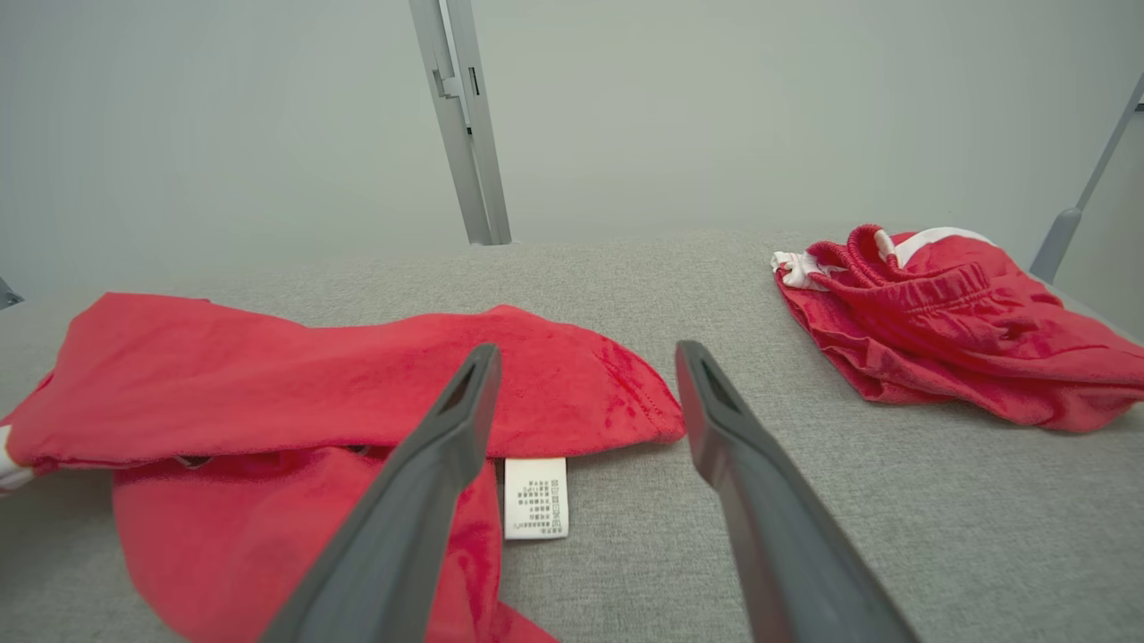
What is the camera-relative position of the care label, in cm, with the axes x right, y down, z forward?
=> -1.5, 6.7, 18.7
